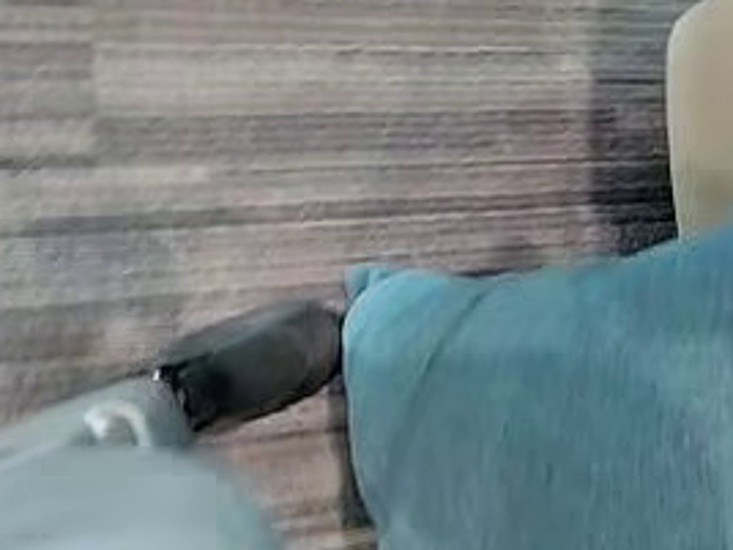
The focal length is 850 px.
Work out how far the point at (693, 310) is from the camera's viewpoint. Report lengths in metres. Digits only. 0.324
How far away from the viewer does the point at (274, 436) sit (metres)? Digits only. 0.596
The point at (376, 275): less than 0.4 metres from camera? no
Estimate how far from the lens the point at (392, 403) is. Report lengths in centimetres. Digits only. 49.5
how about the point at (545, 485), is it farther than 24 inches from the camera no
